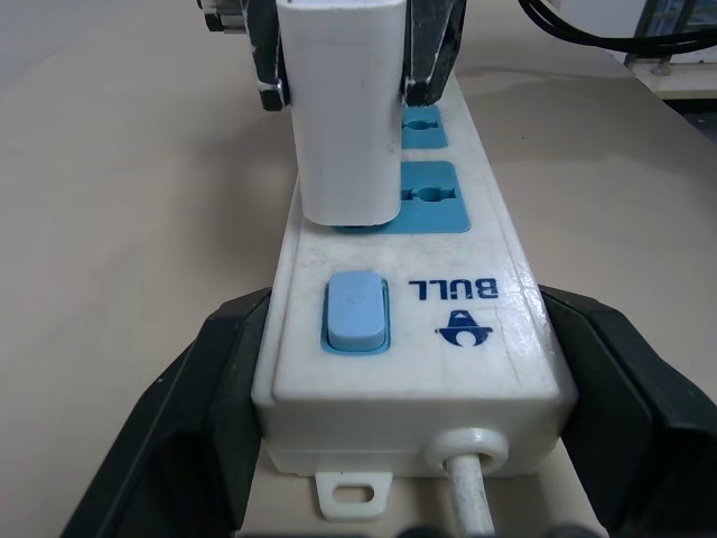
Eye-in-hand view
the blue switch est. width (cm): 1.1
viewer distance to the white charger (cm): 8.3
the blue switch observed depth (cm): 8.3
